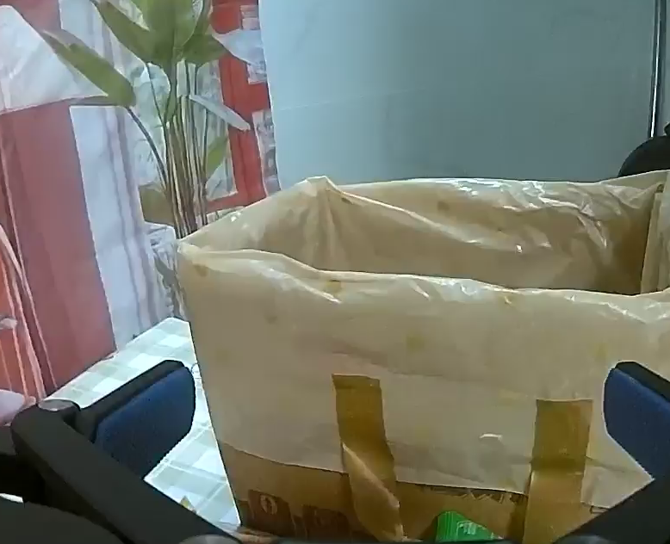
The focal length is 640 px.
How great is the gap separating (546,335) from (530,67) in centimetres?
130.0

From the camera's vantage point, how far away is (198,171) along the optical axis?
0.88m

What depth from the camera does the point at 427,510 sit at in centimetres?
35.9

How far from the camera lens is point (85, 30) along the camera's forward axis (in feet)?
2.25

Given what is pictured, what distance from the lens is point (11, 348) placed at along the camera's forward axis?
0.66m

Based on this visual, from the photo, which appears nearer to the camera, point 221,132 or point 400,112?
point 221,132

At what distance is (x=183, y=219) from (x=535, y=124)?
3.121ft

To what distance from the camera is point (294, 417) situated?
0.37 metres

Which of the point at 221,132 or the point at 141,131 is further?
the point at 221,132

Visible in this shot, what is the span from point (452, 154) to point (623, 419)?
1.36 meters

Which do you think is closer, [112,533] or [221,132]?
[112,533]

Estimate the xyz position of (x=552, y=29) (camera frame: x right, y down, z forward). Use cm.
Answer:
(51.9, -58.1, 140.8)

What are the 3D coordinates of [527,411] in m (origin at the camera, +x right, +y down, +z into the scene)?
(0.093, 0.070, 0.302)

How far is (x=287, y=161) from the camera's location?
129.8 cm

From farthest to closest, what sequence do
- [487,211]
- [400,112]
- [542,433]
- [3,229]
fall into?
[400,112], [3,229], [487,211], [542,433]

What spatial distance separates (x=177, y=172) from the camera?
85.1cm

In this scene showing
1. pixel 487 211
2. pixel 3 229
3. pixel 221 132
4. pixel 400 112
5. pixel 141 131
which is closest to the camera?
pixel 487 211

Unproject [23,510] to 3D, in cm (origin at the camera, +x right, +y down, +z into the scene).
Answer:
(-3.5, 2.7, 6.2)

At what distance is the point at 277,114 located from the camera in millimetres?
1260

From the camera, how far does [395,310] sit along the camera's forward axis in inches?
12.15

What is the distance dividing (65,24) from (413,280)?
22.64 inches

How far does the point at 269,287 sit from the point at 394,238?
0.19m

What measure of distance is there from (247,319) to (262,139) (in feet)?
2.19
